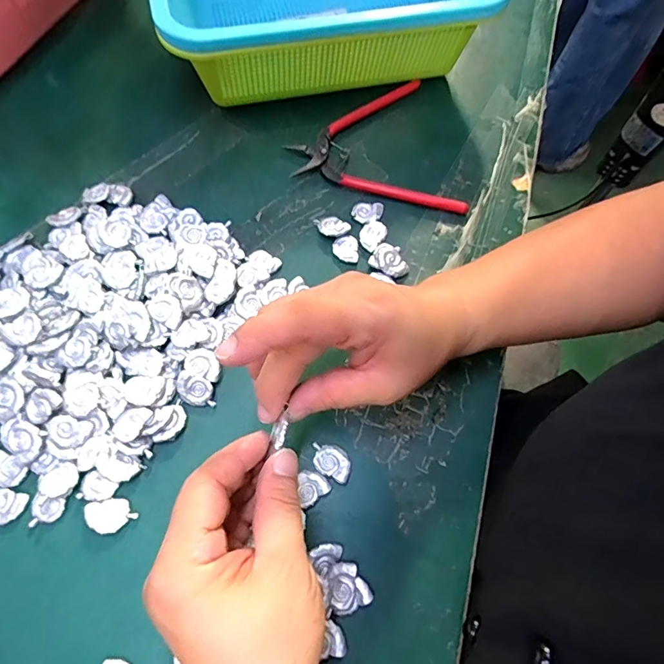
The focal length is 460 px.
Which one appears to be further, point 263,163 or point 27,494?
point 263,163

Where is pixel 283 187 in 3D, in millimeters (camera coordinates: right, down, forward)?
(-38, -115, 365)

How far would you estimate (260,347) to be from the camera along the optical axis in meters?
0.191

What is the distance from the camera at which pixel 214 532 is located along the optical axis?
189mm

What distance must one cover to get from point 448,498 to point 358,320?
0.138 m

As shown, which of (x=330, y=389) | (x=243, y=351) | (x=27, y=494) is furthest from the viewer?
(x=27, y=494)

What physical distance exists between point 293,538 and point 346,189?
0.262 meters

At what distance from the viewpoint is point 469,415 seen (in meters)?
0.294

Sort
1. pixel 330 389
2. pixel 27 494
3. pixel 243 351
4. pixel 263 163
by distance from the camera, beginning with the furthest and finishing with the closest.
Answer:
pixel 263 163 → pixel 27 494 → pixel 330 389 → pixel 243 351

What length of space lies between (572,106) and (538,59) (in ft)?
3.012

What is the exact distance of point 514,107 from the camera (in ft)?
1.351

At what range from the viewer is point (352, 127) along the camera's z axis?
386 millimetres

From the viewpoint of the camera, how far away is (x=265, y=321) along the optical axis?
192 mm

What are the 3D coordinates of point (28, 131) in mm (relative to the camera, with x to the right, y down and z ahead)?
(-254, -168, 383)

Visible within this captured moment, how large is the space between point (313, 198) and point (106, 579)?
287 millimetres

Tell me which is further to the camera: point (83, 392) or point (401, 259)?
point (401, 259)

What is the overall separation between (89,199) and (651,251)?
38.7 cm

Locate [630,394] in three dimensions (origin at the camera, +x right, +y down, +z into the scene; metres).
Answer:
(0.128, 0.027, 0.196)

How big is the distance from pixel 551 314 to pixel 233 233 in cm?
22.7

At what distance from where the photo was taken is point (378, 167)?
377 millimetres

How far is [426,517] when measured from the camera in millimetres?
268

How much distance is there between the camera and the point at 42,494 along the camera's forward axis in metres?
0.261

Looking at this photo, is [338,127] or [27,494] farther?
[338,127]
